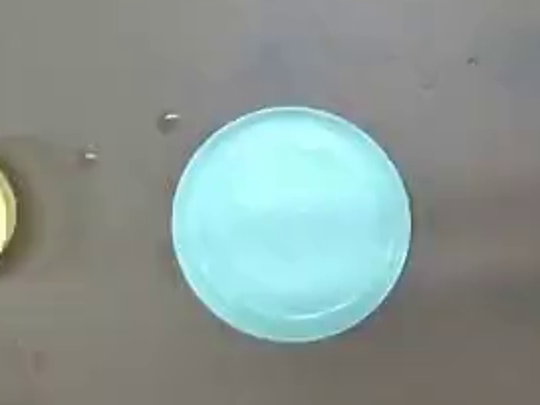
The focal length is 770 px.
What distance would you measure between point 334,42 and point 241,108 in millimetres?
88

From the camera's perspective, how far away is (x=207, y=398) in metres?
0.642

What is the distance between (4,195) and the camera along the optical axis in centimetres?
60.2

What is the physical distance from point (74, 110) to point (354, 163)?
22.4cm

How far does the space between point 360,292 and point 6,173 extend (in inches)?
11.71

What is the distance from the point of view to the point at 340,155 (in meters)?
0.596

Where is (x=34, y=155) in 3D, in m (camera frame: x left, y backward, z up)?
(0.185, -0.630, 0.037)

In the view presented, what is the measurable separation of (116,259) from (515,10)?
1.212 feet

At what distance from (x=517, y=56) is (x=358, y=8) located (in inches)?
5.00

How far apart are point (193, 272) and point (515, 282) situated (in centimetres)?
25.5

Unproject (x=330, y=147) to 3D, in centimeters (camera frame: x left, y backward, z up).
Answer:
(-4.8, -59.6, 4.2)

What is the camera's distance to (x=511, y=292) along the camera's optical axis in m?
0.600

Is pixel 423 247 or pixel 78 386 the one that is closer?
pixel 423 247

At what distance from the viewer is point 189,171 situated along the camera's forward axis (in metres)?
0.598

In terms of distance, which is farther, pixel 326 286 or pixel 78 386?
pixel 78 386

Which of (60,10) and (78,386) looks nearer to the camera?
(60,10)

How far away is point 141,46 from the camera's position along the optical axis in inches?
23.90

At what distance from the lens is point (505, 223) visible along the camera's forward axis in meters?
0.592

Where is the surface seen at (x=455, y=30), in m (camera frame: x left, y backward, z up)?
(-0.142, -0.576, 0.131)

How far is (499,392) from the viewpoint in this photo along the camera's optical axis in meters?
0.613

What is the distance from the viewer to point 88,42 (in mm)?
612
